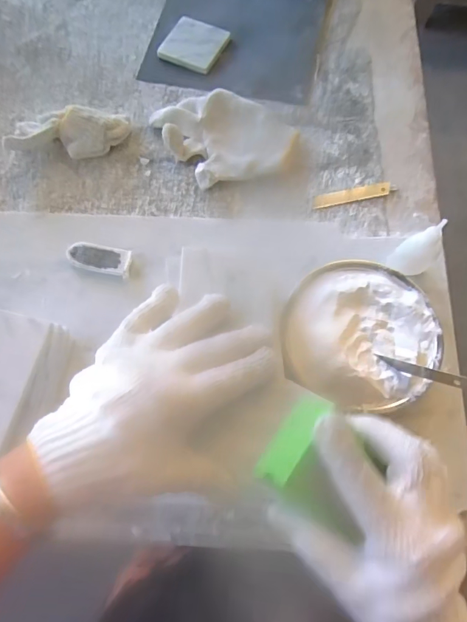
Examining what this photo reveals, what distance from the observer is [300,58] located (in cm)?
59.2

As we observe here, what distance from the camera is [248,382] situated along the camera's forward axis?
0.971 feet

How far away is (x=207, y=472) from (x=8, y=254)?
0.355 m

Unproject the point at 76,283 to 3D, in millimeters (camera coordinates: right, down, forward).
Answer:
(-171, -30, 475)

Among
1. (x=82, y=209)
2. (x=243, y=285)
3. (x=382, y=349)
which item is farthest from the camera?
(x=82, y=209)

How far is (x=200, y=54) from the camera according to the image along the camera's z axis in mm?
589

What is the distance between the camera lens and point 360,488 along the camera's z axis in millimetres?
243

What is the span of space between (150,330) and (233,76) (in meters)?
0.427

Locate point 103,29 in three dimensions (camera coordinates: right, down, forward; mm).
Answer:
(-184, -399, 619)

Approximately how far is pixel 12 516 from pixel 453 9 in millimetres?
1966

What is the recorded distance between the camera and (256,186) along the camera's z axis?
52.7cm

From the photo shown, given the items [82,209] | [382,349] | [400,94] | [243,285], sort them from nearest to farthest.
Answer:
[243,285] → [382,349] → [82,209] → [400,94]

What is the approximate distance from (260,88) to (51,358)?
1.388 feet

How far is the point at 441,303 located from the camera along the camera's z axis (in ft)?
1.560

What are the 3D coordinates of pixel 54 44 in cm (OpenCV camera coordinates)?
(-25.2, -37.5, 61.4)

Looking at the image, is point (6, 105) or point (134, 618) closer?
point (134, 618)

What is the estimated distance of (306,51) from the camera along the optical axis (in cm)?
59.5

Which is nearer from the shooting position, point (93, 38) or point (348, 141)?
point (348, 141)

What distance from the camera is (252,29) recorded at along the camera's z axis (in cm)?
61.3

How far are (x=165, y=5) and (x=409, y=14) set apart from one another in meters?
0.350

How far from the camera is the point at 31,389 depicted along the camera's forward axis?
1.277 ft

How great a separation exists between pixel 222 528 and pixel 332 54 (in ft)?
1.984
